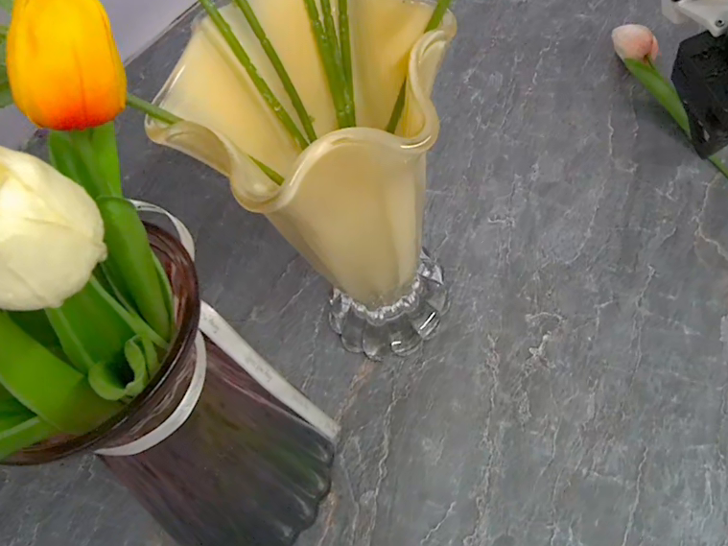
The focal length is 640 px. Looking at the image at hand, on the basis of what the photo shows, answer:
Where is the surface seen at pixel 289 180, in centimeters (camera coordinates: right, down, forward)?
(-2.9, -3.8, 28.1)

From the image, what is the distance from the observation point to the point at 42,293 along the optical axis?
0.180m

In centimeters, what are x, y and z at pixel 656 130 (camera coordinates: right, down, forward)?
(25.6, -11.7, 52.1)

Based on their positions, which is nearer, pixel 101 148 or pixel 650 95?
pixel 101 148

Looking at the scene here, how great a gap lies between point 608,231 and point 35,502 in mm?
442

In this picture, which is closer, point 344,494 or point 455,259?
point 344,494

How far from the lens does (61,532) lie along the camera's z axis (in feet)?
1.560

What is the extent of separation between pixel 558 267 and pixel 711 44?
0.183 metres

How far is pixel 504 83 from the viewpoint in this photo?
584 mm

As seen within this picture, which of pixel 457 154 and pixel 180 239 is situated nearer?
pixel 180 239

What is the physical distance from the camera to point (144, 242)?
0.247m

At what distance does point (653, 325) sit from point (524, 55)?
0.935 feet

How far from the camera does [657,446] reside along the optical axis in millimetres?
403

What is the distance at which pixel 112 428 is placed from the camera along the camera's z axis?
252mm

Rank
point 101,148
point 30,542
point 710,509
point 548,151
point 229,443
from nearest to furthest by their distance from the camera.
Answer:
point 101,148 → point 229,443 → point 710,509 → point 30,542 → point 548,151

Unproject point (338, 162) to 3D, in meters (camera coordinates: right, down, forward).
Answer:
(-0.009, -0.046, 0.288)

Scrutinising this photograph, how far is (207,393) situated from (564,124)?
0.379 m

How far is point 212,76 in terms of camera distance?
34.1 cm

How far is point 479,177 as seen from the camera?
1.764 ft

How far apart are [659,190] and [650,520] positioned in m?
0.240

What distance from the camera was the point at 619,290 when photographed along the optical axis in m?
0.459

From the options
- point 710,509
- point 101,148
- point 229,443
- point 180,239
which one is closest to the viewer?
point 101,148

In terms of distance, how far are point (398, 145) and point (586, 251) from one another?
0.850ft
